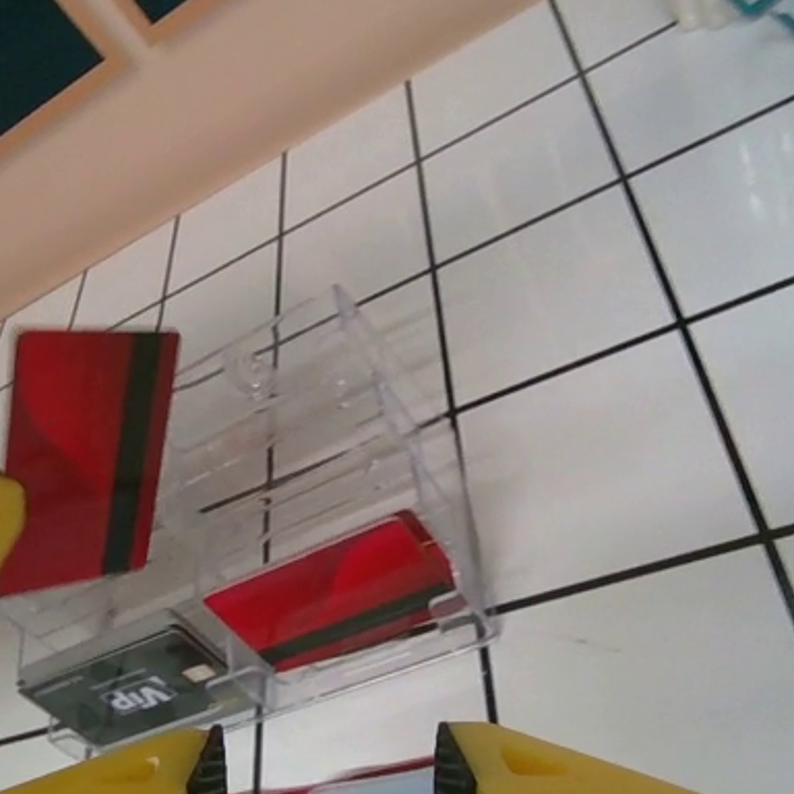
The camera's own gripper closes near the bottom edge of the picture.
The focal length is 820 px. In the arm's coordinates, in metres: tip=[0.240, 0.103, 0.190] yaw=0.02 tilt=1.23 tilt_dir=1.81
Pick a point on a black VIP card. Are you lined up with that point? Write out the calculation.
Black VIP card: pixel (131, 691)
Where the gripper would land, going straight down: below the picture
Gap right in the picture ~ -0.187 m
Gap up in the picture ~ 0.115 m
Picture right, in the arm's axes = (cos(yaw), sin(yaw)) = (cos(0.02), sin(0.02)) = (1.000, 0.020)
Picture up, in the arm's axes = (-sin(yaw), cos(yaw)) = (-0.020, 1.000)
Move = gap right * picture right + gap up * picture up = -0.187 * (1.000, 0.020) + 0.115 * (-0.020, 1.000) = (-0.189, 0.111) m
Goal = tip + move = (0.240, 0.103) + (-0.189, 0.111) = (0.051, 0.214) m
Length of the move = sqrt((-0.189)**2 + 0.111**2) = 0.219 m
Lined up (within 0.02 m)? 0.219 >= 0.02, so no
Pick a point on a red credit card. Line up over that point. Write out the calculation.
Red credit card: pixel (89, 412)
Where the gripper would land, going straight down: below the picture
Gap right in the picture ~ -0.098 m
Gap up in the picture ~ 0.134 m
Picture right, in the arm's axes = (cos(yaw), sin(yaw)) = (cos(0.02), sin(0.02)) = (1.000, 0.020)
Picture up, in the arm's axes = (-sin(yaw), cos(yaw)) = (-0.020, 1.000)
Move = gap right * picture right + gap up * picture up = -0.098 * (1.000, 0.020) + 0.134 * (-0.020, 1.000) = (-0.101, 0.132) m
Goal = tip + move = (0.240, 0.103) + (-0.101, 0.132) = (0.139, 0.235) m
Length of the move = sqrt((-0.101)**2 + 0.132**2) = 0.166 m
Lined up to begin with (within 0.02 m)? 0.166 >= 0.02, so no
